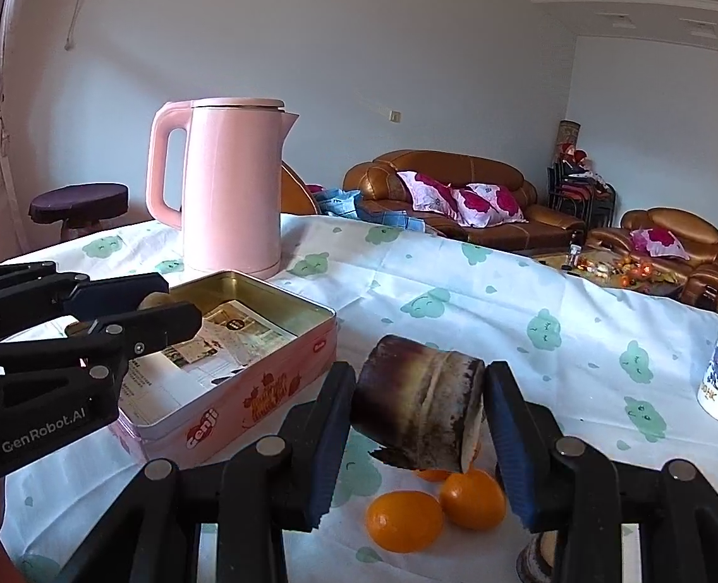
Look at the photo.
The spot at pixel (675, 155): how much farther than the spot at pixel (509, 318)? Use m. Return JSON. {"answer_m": 2.44}
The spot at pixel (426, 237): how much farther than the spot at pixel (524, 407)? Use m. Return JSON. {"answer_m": 0.44}
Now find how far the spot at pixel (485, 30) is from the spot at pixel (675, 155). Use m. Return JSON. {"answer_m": 2.41}
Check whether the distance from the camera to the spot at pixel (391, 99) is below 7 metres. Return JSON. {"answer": true}
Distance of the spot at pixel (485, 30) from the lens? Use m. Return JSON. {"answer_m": 2.93}
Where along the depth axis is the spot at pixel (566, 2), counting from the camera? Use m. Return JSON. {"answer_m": 2.77}
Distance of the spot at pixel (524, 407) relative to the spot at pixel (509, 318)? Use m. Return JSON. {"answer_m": 0.38}
